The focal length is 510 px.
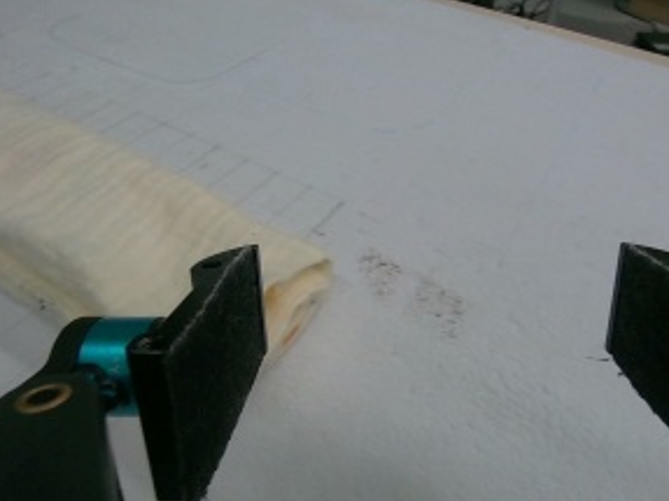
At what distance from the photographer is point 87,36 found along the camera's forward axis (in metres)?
0.366

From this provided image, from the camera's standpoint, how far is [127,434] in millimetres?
158

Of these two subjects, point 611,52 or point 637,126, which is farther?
point 611,52

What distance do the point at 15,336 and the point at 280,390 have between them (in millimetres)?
97

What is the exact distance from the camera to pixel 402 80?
32.4 centimetres

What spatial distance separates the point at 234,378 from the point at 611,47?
0.414m

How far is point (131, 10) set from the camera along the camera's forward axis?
39.9cm

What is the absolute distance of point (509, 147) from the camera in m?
0.271

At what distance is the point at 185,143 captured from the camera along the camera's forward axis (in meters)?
0.272

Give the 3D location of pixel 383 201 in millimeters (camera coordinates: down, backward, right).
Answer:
(-23, -239, 24)

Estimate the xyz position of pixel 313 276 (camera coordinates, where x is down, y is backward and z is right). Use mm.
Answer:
(10, -193, -7)

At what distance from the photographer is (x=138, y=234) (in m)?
0.201

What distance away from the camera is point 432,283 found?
7.97 inches

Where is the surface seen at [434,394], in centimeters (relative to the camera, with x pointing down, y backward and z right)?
(4.9, -16.7, 3.4)

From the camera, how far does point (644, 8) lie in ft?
6.752

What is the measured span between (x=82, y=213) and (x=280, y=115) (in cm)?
12.5

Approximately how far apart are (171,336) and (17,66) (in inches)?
13.22

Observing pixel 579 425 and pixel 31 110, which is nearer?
pixel 579 425

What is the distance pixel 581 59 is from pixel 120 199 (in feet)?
1.051

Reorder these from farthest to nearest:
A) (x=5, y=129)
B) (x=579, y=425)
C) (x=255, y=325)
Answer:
(x=5, y=129) > (x=579, y=425) > (x=255, y=325)

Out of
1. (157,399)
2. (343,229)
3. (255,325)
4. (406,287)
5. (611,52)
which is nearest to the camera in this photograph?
(157,399)

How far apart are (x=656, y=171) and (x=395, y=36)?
208 mm

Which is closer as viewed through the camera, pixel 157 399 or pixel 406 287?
pixel 157 399
